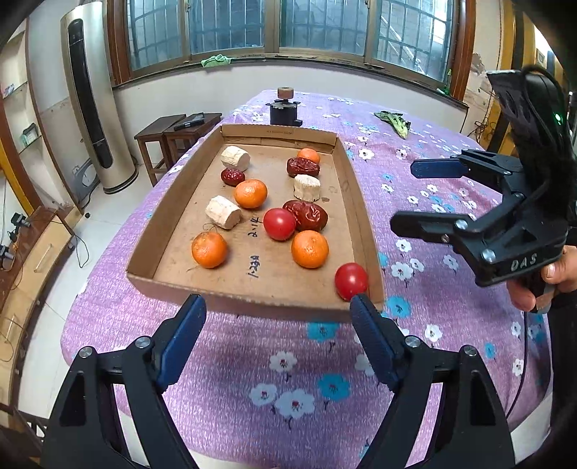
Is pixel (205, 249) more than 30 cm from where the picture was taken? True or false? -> false
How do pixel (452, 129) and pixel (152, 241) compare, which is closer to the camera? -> pixel (152, 241)
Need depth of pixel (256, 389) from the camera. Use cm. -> around 13.0 cm
